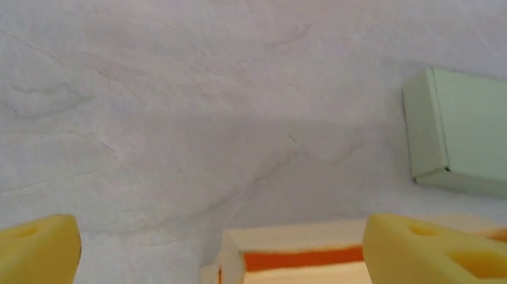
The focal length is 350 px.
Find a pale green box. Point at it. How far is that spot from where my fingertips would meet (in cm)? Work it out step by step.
Where the fingertips would meet: at (221, 233), depth ~ 9.3 cm
Pale green box: at (463, 132), depth ~ 30.3 cm
Forward = object depth - fingertip depth = 30.3 - 9.3 = 21.0 cm
Right of the fingertips ~ 21.5 cm
Down from the fingertips ~ -0.9 cm
Total distance = sqrt(forward**2 + right**2 + down**2) = sqrt(21.0**2 + 21.5**2 + (-0.9)**2) = 30.1 cm
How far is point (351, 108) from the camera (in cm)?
34.9
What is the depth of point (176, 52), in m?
0.350
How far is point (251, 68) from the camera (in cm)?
35.3
